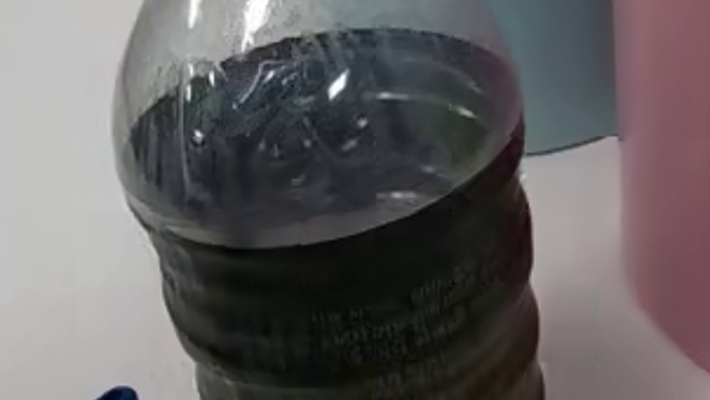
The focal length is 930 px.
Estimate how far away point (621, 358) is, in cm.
26.6
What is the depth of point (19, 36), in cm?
50.2
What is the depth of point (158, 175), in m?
0.134
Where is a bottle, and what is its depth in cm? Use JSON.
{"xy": [323, 161], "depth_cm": 13.0}
